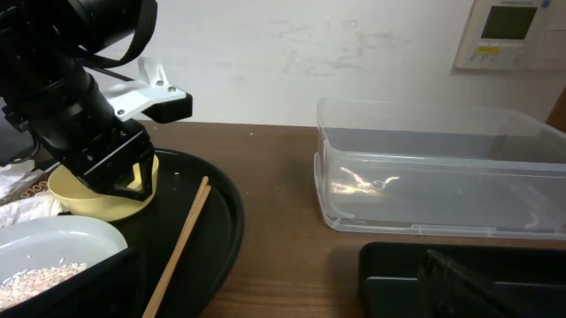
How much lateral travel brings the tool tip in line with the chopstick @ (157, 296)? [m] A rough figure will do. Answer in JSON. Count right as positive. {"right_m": -0.10}
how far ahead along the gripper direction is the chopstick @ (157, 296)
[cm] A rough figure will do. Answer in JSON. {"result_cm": 10}
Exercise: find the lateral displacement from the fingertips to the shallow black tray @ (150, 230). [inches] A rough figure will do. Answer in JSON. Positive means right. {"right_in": -6}
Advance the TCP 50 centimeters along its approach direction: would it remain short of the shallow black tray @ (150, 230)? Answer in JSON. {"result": false}
